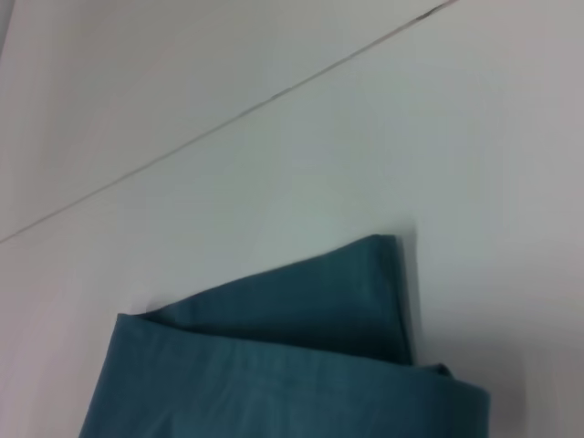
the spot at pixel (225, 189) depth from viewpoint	38 cm.
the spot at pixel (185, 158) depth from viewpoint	43 cm.
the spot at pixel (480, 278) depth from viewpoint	24 cm.
